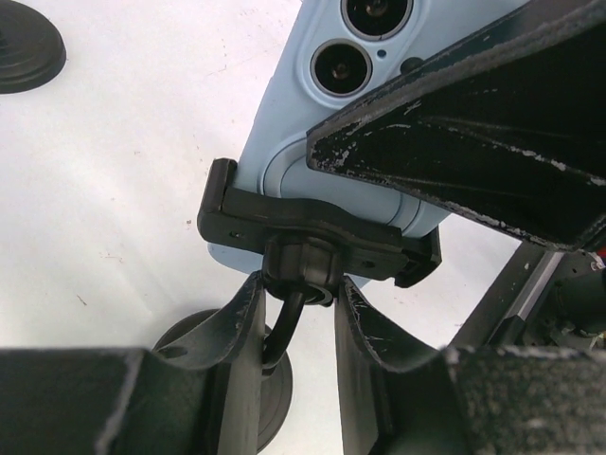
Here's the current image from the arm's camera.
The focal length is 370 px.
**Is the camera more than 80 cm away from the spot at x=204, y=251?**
no

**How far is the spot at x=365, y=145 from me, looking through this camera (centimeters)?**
around 10.6 cm

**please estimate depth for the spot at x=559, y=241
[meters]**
around 0.102 m

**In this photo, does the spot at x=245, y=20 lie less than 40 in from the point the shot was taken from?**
yes

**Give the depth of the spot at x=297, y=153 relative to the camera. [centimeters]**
around 12.0 cm

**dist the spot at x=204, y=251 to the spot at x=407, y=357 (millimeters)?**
around 277 mm

